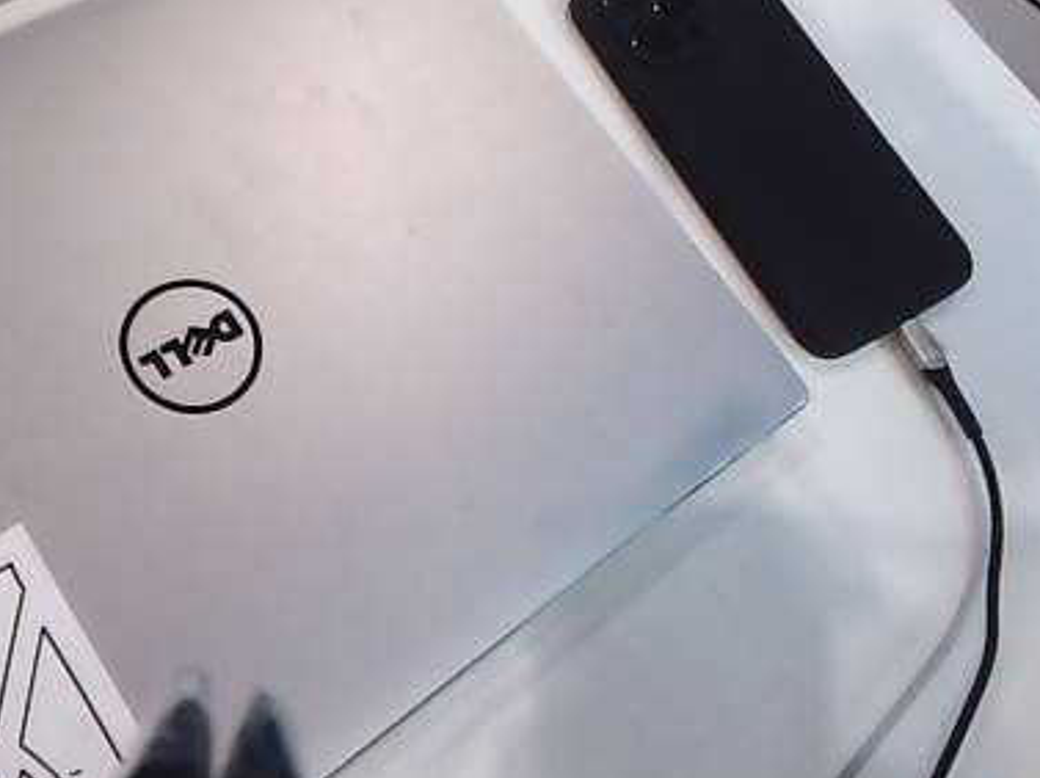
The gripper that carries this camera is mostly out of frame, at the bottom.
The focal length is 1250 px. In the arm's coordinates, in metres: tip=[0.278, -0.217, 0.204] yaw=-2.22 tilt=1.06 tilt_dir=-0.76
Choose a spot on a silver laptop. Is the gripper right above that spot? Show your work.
Silver laptop: pixel (244, 280)
Where the gripper would land: below the image
Error right in the image ≈ 0.021 m
Error up in the image ≈ 0.163 m
Image right, in the arm's axes = (cos(yaw), sin(yaw)) = (cos(-2.22), sin(-2.22)) = (-0.605, -0.797)
Image up, in the arm's axes = (-sin(yaw), cos(yaw)) = (0.797, -0.605)
Move = error right * image right + error up * image up = 0.021 * (-0.605, -0.797) + 0.163 * (0.797, -0.605) = (0.117, -0.115) m
New position = tip + move = (0.278, -0.217) + (0.117, -0.115) = (0.395, -0.332) m
Distance to move = sqrt(0.117^2 + (-0.115)^2) = 0.164 m
Lined up (within 0.02 m)? 0.164 >= 0.02, so no
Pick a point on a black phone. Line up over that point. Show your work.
Black phone: pixel (806, 191)
Where the gripper would land: below the image
Error right in the image ≈ 0.215 m
Error up in the image ≈ 0.227 m
Image right, in the arm's axes = (cos(yaw), sin(yaw)) = (cos(-2.22), sin(-2.22)) = (-0.605, -0.797)
Image up, in the arm's axes = (-sin(yaw), cos(yaw)) = (0.797, -0.605)
Move = error right * image right + error up * image up = 0.215 * (-0.605, -0.797) + 0.227 * (0.797, -0.605) = (0.051, -0.309) m
New position = tip + move = (0.278, -0.217) + (0.051, -0.309) = (0.329, -0.526) m
Distance to move = sqrt(0.051^2 + (-0.309)^2) = 0.313 m
Lined up before the move (within 0.02 m)? 0.313 >= 0.02, so no
